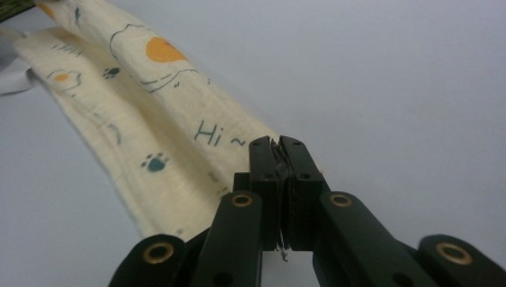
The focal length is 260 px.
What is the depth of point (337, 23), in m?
0.25
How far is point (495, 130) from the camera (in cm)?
17.1
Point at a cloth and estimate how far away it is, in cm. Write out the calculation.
Location: (167, 132)
Edges: (92, 150), (178, 50)
Apparent span = √((178 − 92)² + (150 − 50)²) = 132 px
Real span ≈ 9.5 cm
Depth = focal length × real span ÷ apparent span = 260 × 9.5 ÷ 132 = 18.7 cm
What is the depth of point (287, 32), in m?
0.25
